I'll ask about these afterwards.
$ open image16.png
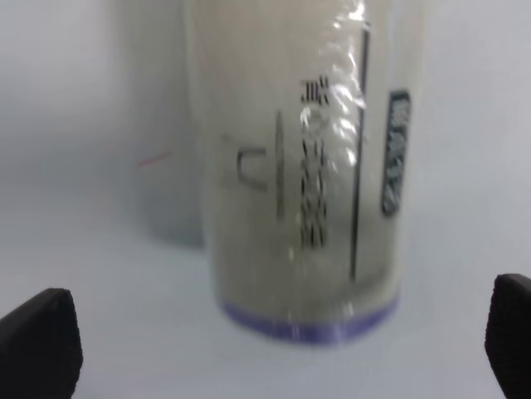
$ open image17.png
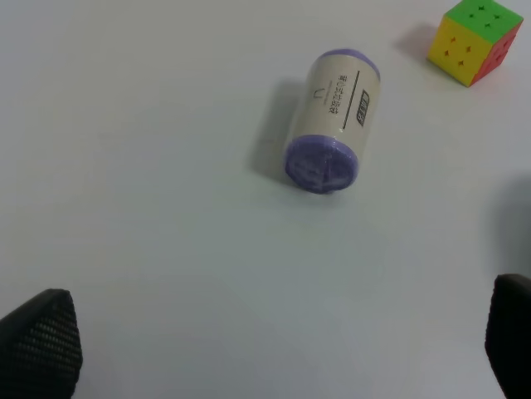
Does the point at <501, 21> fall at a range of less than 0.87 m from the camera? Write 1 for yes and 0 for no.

1

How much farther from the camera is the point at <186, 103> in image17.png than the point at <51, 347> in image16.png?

0.376 m

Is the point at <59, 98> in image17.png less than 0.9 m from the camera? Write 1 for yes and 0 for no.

1

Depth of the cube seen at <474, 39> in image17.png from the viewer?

0.470 m

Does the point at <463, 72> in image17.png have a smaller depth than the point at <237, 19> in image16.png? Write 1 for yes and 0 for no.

0

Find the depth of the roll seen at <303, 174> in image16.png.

0.133 m

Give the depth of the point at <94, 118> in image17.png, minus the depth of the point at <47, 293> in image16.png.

0.355 m

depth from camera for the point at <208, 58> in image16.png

0.133 m

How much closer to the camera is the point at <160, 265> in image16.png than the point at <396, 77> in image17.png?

0.302 m

